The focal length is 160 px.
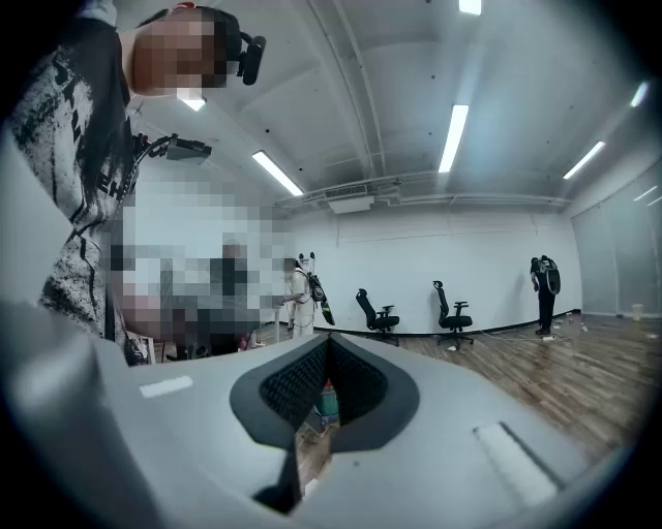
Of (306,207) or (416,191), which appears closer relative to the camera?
(416,191)

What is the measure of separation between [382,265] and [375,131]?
2.624 metres

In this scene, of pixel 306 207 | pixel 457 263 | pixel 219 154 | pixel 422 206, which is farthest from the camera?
pixel 306 207

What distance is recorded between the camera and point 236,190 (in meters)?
3.036

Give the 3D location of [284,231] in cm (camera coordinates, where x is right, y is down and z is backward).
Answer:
(-137.0, -77.6, -451.6)

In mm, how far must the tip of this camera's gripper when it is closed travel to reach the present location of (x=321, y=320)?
3841

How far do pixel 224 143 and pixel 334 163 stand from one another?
2.092 metres

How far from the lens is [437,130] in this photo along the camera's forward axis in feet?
6.530

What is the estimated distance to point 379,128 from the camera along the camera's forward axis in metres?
1.954

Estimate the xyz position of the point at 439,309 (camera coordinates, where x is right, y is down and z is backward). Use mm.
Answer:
(2234, 1068, -2769)

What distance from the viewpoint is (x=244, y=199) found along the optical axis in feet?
10.687

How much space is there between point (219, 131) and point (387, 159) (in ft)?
10.281

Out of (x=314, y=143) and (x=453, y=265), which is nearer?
(x=314, y=143)

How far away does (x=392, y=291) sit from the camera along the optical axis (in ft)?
10.465

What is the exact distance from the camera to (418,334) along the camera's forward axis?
2.818m

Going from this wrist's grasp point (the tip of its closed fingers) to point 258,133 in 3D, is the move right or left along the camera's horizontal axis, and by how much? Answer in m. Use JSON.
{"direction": "left", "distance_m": 1.201}

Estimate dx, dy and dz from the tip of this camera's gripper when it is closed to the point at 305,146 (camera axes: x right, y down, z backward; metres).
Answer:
(-0.448, -2.068, -2.338)

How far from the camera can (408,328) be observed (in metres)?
2.930

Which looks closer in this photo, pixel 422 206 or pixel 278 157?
pixel 278 157

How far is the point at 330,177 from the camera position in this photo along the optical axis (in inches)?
129.09

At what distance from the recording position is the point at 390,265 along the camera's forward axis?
331.4 cm

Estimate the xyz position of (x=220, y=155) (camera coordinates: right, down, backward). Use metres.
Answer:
(-2.048, -1.909, -2.237)

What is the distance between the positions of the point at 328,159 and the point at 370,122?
107.0 cm

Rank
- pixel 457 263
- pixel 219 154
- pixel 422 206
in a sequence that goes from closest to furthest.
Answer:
1. pixel 219 154
2. pixel 457 263
3. pixel 422 206

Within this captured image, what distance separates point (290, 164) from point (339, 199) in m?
1.268

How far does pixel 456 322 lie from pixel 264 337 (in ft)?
11.679

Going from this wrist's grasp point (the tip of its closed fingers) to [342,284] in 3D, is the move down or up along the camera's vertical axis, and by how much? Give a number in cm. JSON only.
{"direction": "down", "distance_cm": 57.3}
